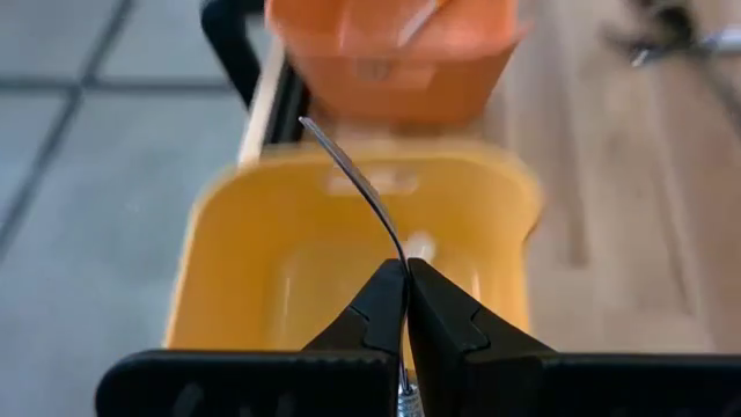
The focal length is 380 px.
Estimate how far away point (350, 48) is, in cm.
19.8
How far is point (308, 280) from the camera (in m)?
0.207
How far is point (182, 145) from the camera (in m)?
1.283
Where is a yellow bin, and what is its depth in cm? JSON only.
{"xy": [290, 244], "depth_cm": 20.5}
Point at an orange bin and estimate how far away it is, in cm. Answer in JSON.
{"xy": [384, 79], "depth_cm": 21.4}
